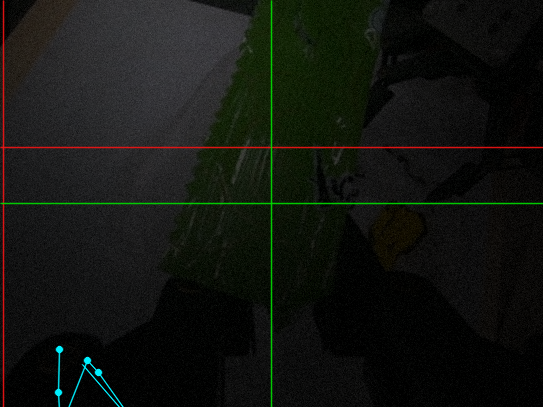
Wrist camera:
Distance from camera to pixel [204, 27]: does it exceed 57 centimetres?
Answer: No
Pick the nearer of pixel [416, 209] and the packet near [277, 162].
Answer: packet near [277, 162]
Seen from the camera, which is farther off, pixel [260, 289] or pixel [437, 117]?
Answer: pixel [437, 117]
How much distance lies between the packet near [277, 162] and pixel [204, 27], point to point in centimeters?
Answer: 40.8
